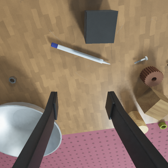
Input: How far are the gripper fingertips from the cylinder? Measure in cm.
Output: 20.7 cm
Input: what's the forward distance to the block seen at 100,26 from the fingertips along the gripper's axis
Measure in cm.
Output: 8.5 cm
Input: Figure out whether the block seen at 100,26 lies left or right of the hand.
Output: right
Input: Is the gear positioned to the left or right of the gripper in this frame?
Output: right
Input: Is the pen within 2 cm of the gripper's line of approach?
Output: yes
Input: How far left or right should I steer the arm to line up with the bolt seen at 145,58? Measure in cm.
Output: 12.1 cm right
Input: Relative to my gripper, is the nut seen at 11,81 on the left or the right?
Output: left
